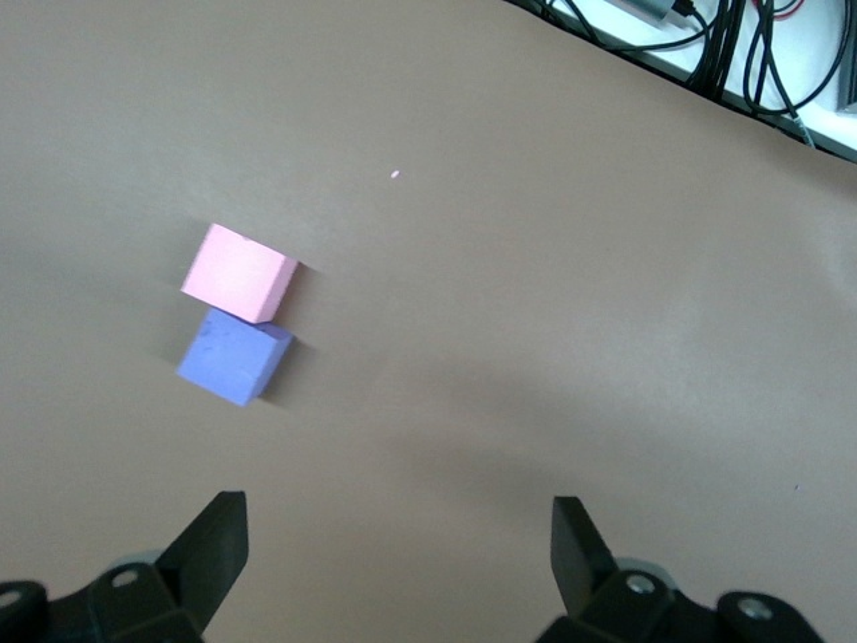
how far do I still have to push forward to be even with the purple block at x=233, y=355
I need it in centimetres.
The purple block at x=233, y=355 is 25.1 cm ahead.
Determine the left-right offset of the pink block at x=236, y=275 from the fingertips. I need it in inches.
5.7 in left, roughly.
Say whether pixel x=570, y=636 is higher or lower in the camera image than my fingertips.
Pixel x=570, y=636 is lower in the camera image.
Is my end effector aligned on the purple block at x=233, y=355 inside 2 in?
No.
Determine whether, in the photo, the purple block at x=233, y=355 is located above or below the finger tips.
In the photo, the purple block at x=233, y=355 is above the finger tips.
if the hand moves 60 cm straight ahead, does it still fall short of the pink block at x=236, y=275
No.
